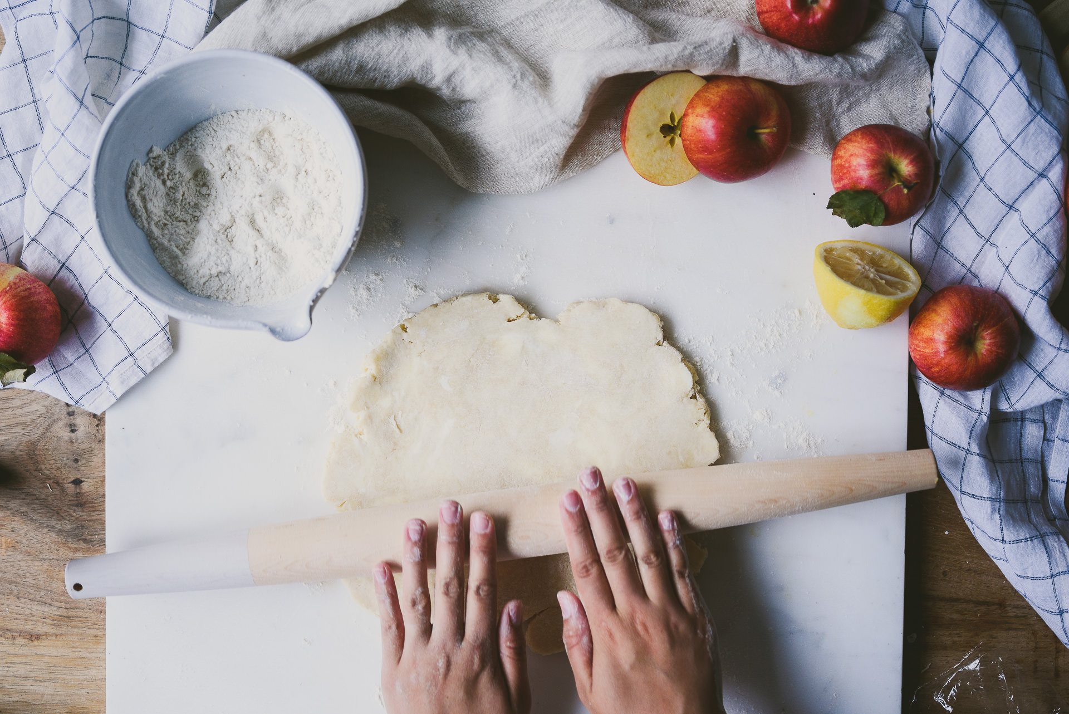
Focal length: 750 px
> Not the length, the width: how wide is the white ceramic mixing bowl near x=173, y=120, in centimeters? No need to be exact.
15
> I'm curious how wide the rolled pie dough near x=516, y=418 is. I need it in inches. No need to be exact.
9
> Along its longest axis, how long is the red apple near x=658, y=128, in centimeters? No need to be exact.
7
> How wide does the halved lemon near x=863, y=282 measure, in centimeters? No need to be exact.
7
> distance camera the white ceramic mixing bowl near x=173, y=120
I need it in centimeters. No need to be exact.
43
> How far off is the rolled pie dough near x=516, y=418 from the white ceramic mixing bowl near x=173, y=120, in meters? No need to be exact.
0.26
